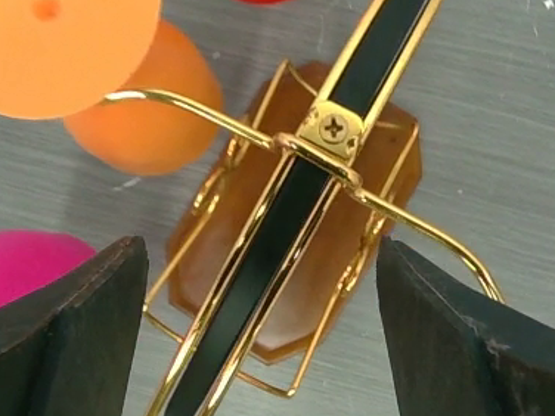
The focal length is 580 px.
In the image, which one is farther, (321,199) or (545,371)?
(321,199)

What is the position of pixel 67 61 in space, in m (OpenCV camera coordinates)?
(-0.065, -0.046, 0.176)

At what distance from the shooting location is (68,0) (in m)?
0.178

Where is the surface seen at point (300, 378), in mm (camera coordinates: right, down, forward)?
(17, 126, 434)

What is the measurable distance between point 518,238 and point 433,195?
0.071 m

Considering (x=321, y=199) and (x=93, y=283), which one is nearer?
(x=93, y=283)

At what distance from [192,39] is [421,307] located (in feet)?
1.273

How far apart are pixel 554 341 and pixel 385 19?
11.1 centimetres

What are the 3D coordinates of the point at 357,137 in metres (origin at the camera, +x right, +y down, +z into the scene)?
(0.022, -0.019, 0.157)

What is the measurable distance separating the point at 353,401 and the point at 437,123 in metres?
0.220

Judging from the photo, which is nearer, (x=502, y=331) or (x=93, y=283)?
(x=502, y=331)

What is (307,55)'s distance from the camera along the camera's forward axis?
45.0cm

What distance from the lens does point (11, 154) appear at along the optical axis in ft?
1.501

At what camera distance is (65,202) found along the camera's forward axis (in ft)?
1.491

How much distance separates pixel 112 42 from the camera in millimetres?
176

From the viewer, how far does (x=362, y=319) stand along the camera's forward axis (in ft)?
1.450

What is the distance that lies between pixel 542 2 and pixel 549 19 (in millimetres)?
15

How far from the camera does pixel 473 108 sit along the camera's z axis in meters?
0.443

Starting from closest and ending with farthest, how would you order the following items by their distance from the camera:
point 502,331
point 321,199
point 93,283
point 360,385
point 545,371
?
point 545,371, point 502,331, point 93,283, point 321,199, point 360,385

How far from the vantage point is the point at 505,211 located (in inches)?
17.32

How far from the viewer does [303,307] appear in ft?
1.426

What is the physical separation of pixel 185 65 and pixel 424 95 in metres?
0.237

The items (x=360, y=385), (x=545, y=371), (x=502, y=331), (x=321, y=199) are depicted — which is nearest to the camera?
(x=545, y=371)
